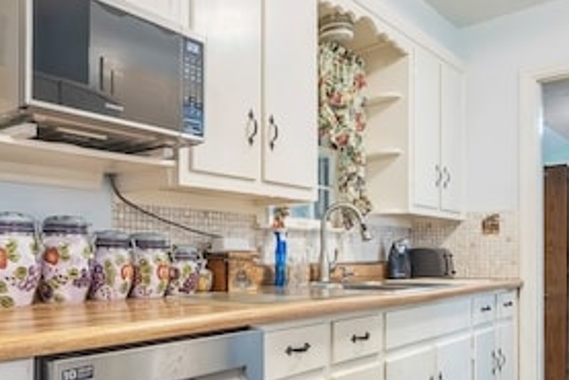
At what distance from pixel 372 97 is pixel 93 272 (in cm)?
215

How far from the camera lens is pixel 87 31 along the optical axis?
129cm

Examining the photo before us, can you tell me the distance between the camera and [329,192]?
305cm

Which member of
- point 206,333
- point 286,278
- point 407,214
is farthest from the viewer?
point 407,214

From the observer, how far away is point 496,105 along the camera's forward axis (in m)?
3.73

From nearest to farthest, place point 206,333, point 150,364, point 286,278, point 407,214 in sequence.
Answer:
point 150,364
point 206,333
point 286,278
point 407,214

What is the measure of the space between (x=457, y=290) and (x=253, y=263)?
2.99 ft

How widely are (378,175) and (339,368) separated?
5.56ft

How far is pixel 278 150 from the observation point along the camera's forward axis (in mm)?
2086

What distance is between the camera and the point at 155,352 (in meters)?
1.03

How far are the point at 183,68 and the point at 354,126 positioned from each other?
1.67m

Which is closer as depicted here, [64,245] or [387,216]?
[64,245]

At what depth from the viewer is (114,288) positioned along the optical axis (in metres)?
1.52

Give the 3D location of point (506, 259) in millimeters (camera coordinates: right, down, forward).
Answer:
(1235, 438, 3541)

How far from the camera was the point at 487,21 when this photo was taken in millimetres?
3877

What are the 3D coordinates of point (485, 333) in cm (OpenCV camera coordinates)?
(95, 73, 293)

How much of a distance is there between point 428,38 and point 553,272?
2.35 metres

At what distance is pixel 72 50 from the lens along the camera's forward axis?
4.09 feet

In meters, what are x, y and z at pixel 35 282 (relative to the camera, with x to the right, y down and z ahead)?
(-0.65, 0.24, 1.31)

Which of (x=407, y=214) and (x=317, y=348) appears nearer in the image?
(x=317, y=348)

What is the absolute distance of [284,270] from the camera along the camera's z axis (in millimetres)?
2436

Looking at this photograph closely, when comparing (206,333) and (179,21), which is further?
(179,21)

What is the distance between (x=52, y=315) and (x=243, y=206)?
1.22 meters
